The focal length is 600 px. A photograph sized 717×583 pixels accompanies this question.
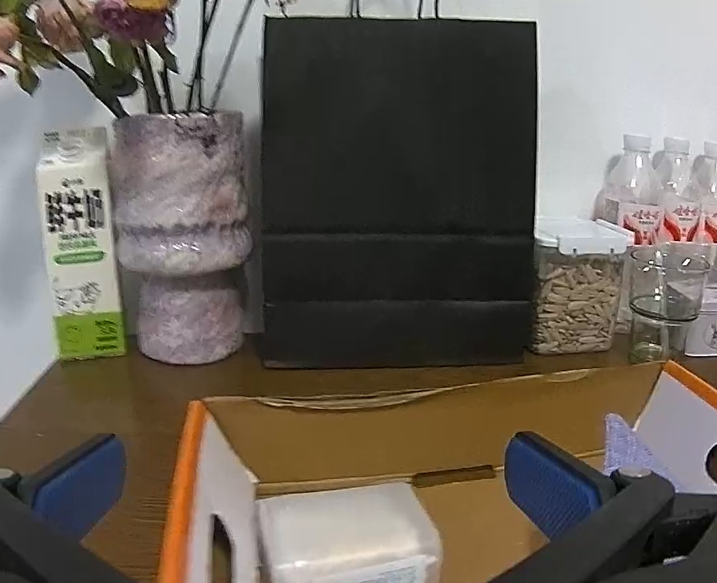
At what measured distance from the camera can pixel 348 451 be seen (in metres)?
0.373

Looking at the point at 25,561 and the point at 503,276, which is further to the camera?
the point at 503,276

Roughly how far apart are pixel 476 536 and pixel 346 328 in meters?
0.270

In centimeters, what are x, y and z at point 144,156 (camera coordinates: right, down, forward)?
(-19.0, -12.1, 50.0)

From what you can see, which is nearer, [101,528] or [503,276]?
[101,528]

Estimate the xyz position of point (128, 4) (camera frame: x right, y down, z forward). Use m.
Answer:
(-0.167, -0.214, 0.382)

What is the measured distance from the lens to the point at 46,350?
26.62 inches

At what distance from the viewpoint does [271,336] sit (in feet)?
1.840

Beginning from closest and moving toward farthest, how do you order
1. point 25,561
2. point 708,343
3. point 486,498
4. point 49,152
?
point 25,561, point 486,498, point 49,152, point 708,343

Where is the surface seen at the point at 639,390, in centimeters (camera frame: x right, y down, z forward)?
(20.8, 7.2, 40.1)

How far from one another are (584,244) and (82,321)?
50.7cm

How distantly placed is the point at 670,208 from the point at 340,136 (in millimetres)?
396

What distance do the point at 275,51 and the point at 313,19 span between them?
46 mm

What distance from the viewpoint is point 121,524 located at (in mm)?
332

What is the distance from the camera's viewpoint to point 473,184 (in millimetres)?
537

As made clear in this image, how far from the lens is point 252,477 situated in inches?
14.36

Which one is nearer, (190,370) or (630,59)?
(190,370)

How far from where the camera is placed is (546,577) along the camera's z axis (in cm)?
6.8

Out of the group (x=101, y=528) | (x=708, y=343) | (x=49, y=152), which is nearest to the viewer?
(x=101, y=528)

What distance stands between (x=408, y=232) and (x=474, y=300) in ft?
0.301

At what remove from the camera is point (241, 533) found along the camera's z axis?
0.296 metres

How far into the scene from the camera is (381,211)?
542 mm

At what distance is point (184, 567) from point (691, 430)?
33.0 cm
